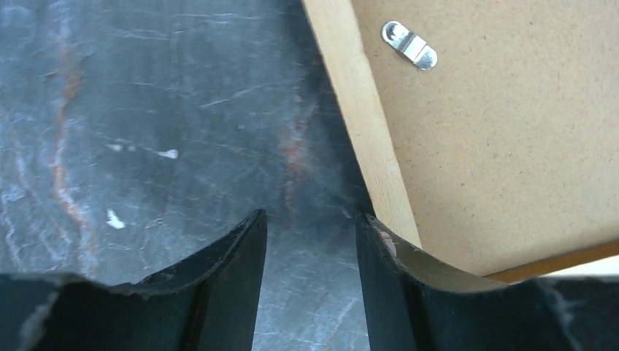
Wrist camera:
Give the true size of the small metal clip seen at x=401, y=38 along its longest axis. Give it in inches. Leave out the unit.
0.9
Tell me the distance between the brown backing board seen at x=501, y=118 and the small metal clip seen at x=401, y=38. Give it in inches. Leave out the unit.
2.1
